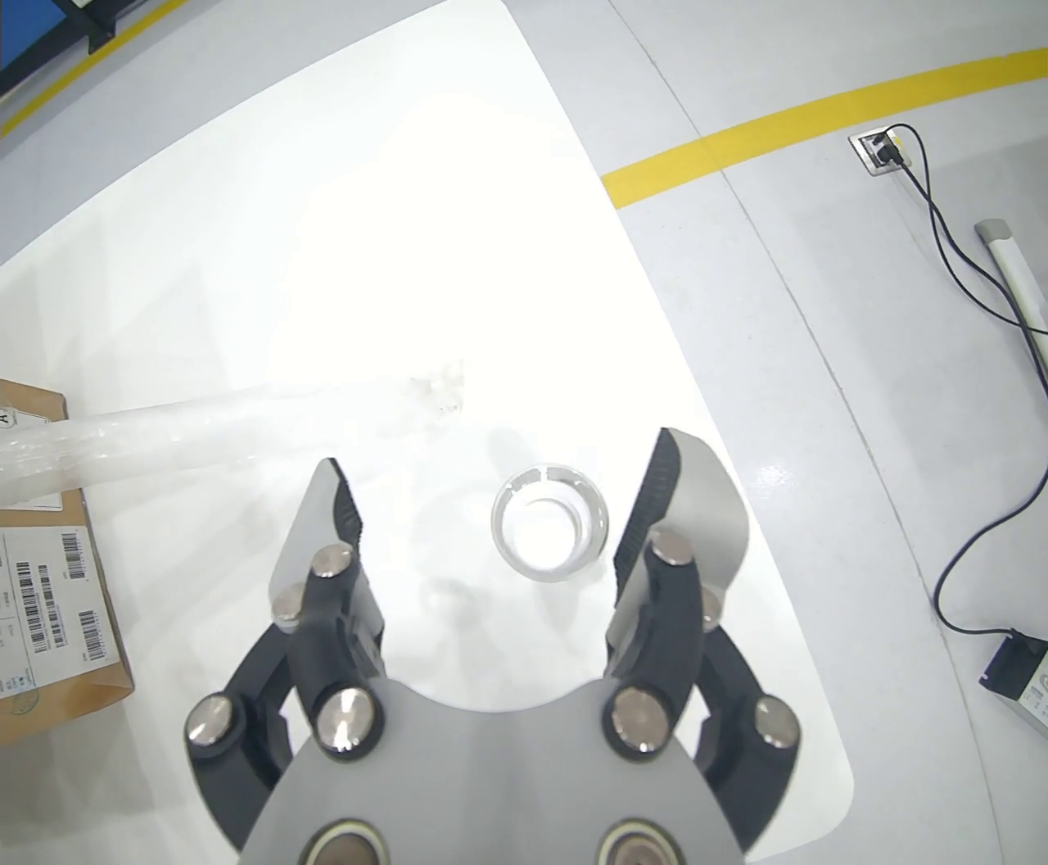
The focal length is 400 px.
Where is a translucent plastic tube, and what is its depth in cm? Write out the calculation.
Location: (259, 422)
Endpoints: (225, 395), (234, 463)
Apparent size = √((234 − 225)² + (463 − 395)²) = 69 px
Physical size ≈ 4.8 cm
Distance = focal length × physical size / apparent size = 400 × 4.8 / 69 = 27.8 cm
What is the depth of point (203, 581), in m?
0.26
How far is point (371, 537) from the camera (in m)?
0.24
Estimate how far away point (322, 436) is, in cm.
25.3
